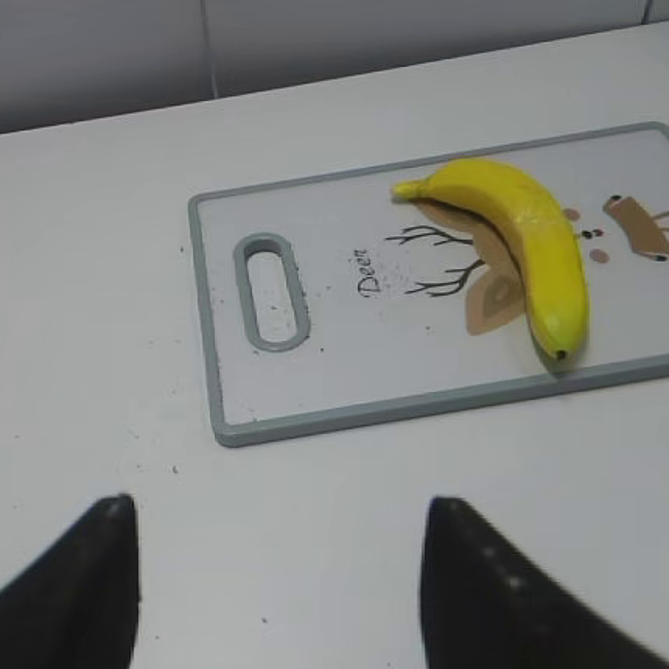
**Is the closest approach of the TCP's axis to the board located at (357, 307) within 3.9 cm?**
No.

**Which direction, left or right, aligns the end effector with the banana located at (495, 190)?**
Right.

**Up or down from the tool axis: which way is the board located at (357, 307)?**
Down.

